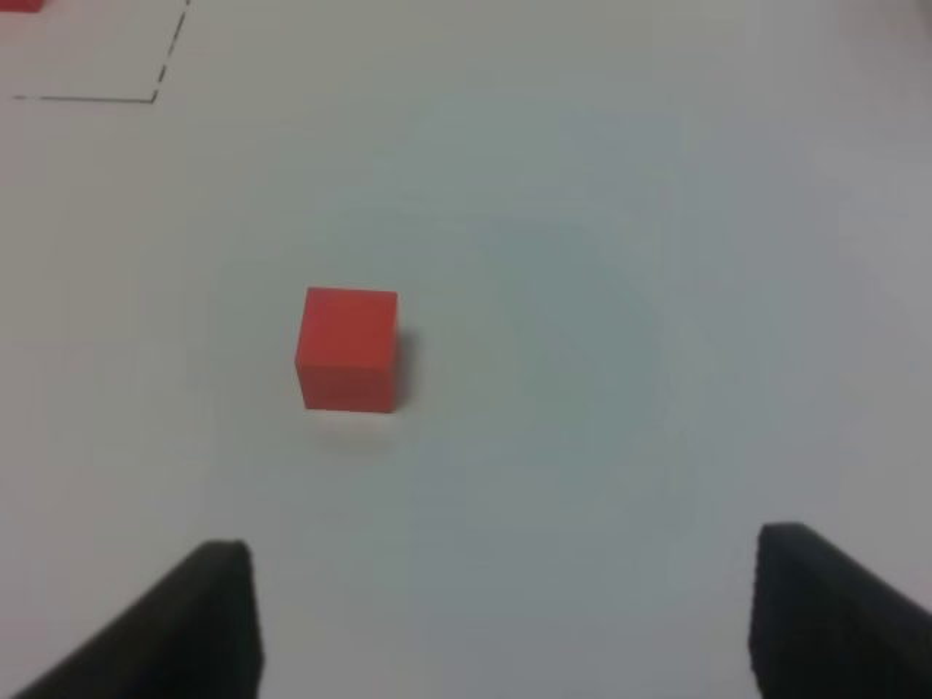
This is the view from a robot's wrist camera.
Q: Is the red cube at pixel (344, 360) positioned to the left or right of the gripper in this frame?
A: left
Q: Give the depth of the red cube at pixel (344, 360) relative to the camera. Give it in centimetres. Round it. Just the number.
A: 37
